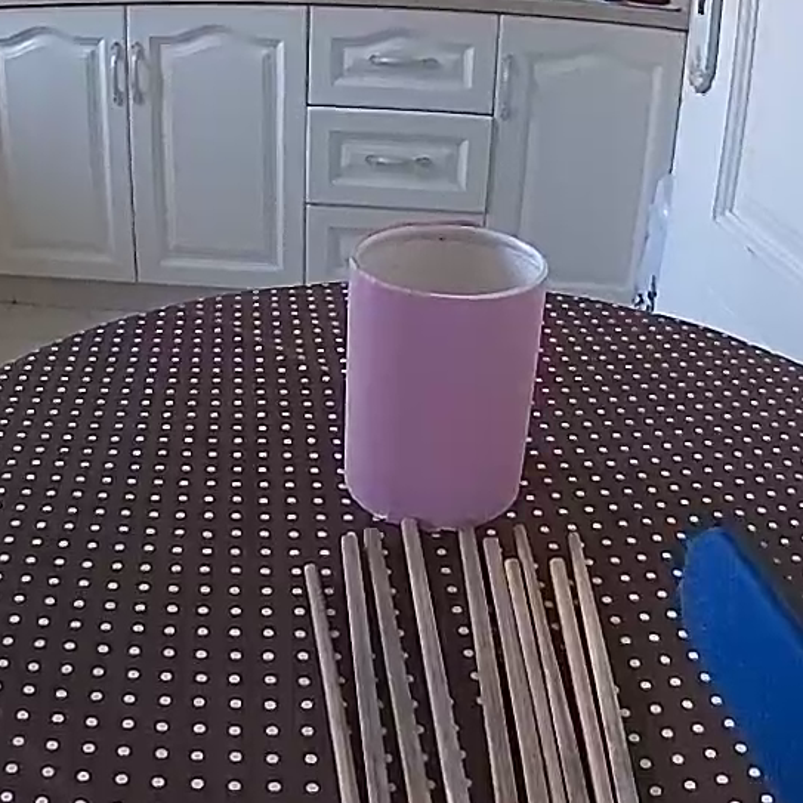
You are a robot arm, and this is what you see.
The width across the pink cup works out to 8cm.
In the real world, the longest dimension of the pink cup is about 13cm.
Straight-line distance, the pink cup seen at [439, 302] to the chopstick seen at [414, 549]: 10cm.
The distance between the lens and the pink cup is 33cm.
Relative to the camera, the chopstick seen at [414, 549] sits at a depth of 35cm.
